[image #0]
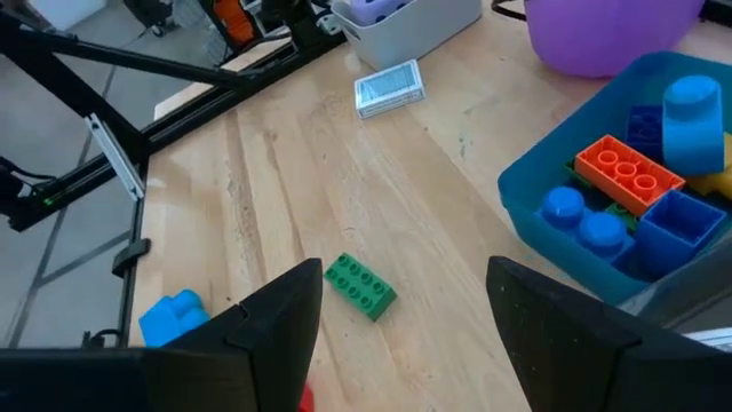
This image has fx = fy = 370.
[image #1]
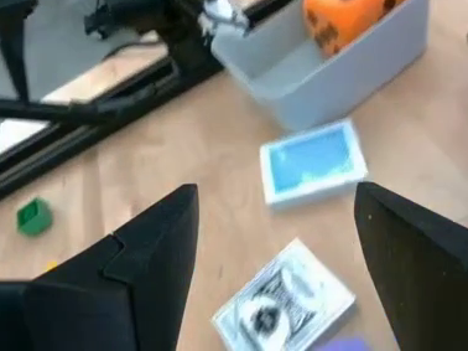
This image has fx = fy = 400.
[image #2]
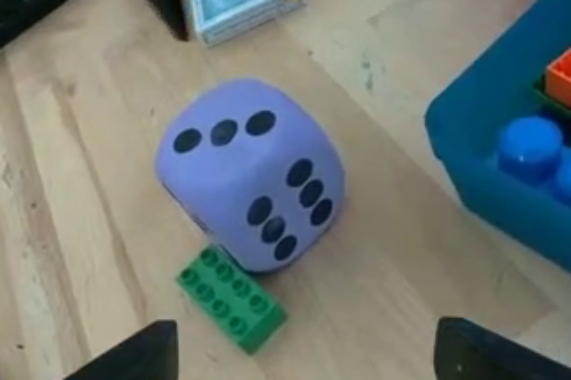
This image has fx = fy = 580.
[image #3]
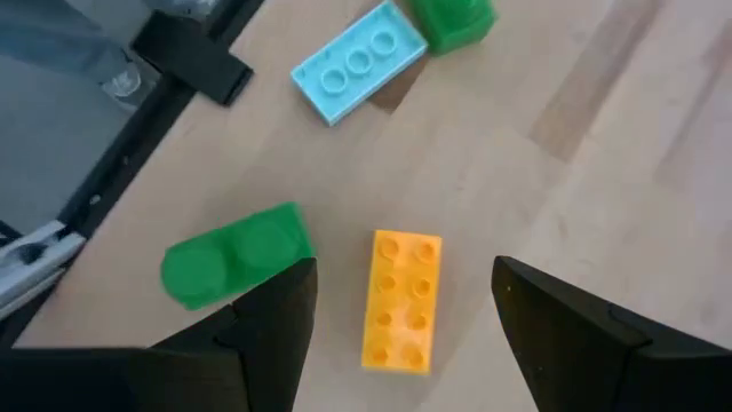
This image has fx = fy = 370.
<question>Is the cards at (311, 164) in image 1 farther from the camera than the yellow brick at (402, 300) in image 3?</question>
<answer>yes</answer>
